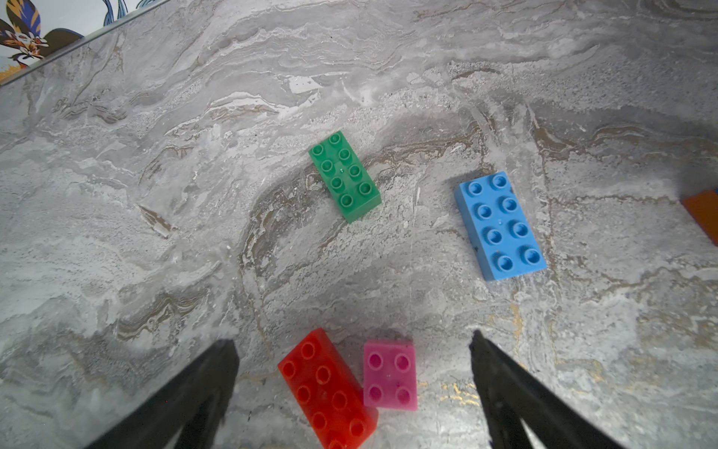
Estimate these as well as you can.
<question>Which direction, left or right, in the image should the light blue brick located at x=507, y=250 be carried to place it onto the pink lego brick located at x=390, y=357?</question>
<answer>Left.</answer>
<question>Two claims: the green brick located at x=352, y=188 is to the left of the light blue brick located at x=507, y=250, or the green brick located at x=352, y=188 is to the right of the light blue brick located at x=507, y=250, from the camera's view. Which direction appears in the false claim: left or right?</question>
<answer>Right.</answer>
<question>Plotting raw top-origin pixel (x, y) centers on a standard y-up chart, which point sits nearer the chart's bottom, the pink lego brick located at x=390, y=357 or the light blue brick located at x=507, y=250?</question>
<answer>The light blue brick.</answer>
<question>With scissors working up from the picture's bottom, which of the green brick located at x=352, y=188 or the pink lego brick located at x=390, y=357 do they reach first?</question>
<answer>The pink lego brick.</answer>
